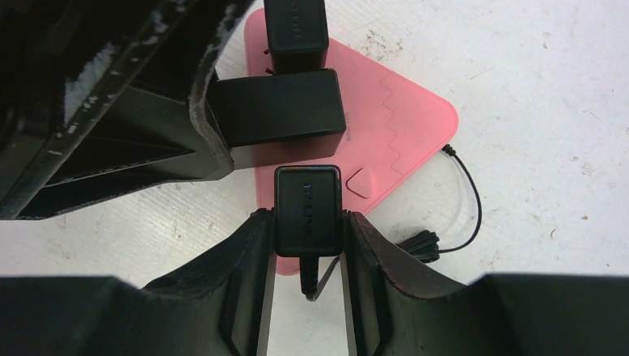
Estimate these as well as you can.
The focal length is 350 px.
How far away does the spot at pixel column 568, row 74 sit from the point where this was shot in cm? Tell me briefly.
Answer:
I'd estimate 25.4 cm.
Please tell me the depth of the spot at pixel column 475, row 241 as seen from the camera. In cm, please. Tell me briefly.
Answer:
Looks like 25.3 cm.
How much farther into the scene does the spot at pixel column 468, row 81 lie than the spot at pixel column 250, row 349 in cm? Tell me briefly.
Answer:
Depth difference is 14.9 cm.
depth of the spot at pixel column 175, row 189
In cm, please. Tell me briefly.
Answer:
Somewhere near 22.7 cm.
